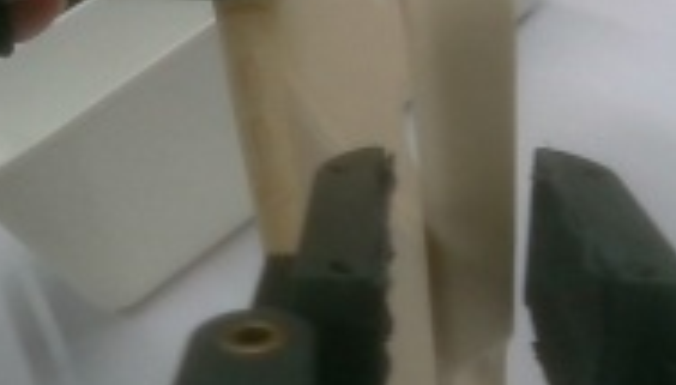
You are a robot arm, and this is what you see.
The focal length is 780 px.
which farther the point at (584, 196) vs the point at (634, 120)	the point at (634, 120)
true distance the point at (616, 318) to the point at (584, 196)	2.0 cm
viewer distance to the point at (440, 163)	8.6 cm
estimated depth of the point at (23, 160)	28.6 cm
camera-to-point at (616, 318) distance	7.1 cm
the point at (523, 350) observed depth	25.7 cm
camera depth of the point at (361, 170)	9.6 cm
